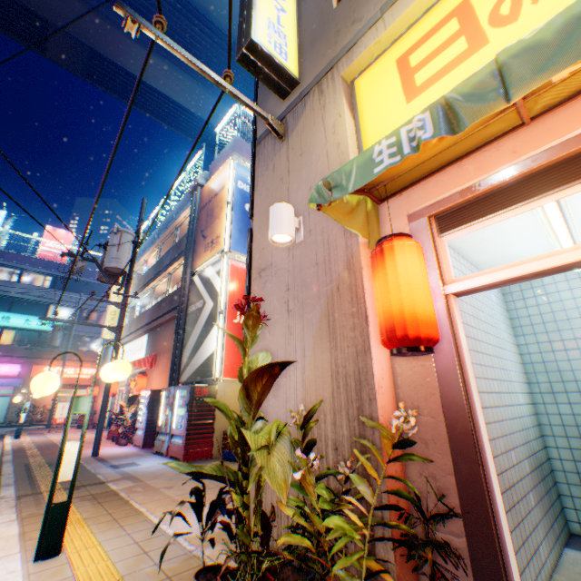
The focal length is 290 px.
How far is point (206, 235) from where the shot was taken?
1240cm

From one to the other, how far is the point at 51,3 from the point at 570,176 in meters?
28.0

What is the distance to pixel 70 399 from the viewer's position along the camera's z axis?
1234 inches

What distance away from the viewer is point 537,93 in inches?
78.4

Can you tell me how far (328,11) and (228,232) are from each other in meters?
7.77

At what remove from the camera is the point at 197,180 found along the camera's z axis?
14227mm

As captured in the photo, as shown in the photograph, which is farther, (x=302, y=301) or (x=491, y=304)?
(x=491, y=304)

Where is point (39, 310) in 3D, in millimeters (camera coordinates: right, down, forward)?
(-25530, 1985, 29547)

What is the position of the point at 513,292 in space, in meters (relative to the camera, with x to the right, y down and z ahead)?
(3.52, 0.04, 4.59)

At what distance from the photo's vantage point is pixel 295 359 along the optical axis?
310cm

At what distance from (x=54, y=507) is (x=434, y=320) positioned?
4.56 m

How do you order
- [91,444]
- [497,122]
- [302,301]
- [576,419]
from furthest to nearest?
1. [91,444]
2. [576,419]
3. [302,301]
4. [497,122]

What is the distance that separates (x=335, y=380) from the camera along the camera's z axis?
2.65 metres

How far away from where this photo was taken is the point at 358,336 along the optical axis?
2.57m

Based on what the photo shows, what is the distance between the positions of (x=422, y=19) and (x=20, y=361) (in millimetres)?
37616

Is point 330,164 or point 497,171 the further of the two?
point 330,164

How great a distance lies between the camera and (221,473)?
8.53ft

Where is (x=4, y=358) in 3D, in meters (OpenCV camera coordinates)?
(-26.08, 6.16, 26.45)

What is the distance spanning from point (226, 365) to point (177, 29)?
937 inches

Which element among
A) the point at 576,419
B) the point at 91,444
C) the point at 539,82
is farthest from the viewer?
the point at 91,444

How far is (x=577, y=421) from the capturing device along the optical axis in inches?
148

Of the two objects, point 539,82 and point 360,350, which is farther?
point 360,350

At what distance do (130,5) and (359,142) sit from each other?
2570 cm
